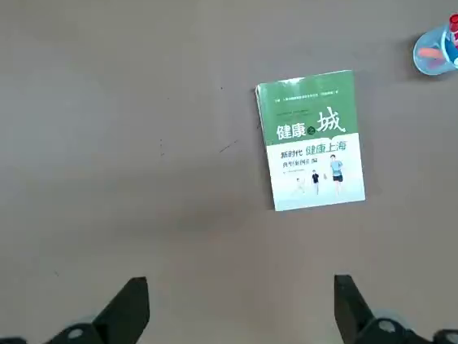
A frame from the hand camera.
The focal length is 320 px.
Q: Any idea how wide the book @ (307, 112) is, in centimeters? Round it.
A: 17 cm.
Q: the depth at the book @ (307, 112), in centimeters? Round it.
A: 57 cm.
